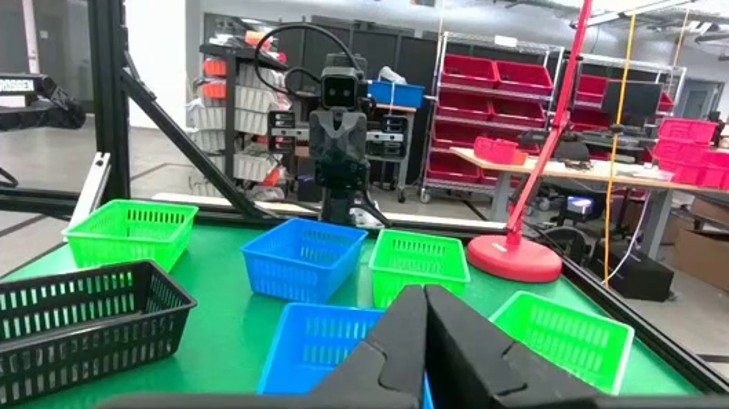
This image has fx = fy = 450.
Is the horizontal gap from the black basket at <123, 324> to the right edge bigger than half the image width?
1. yes
2. no
1. yes
Relative to the green basket at <583, 340>, is steering to the right a move away from or toward it?
1. away from
2. toward
2. toward
